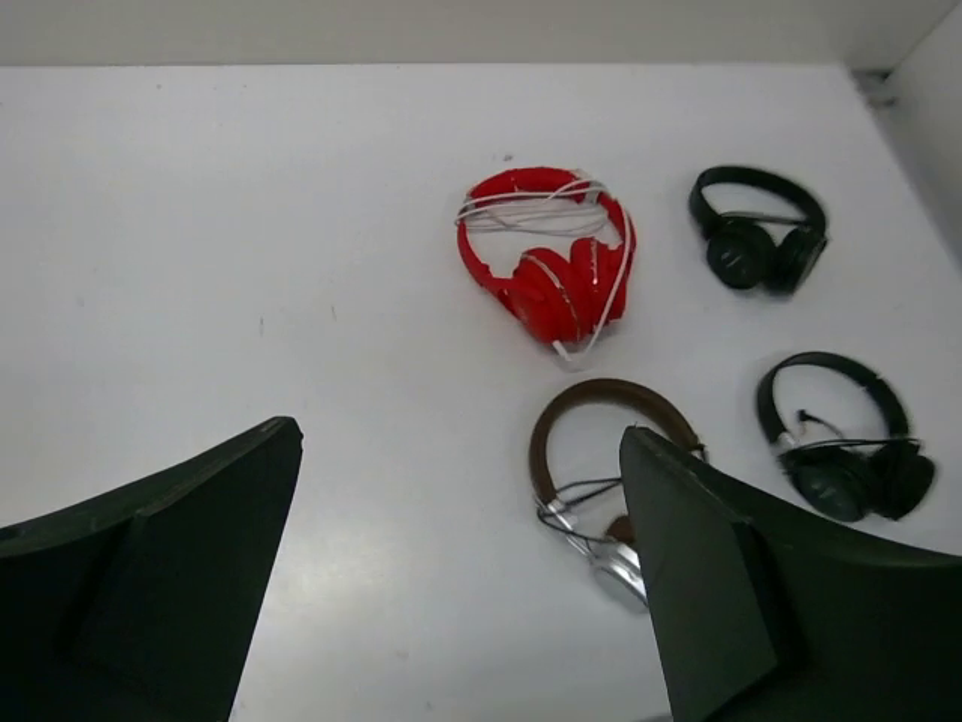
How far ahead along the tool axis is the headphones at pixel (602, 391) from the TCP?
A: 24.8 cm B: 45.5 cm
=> A
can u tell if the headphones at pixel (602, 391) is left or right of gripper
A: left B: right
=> B
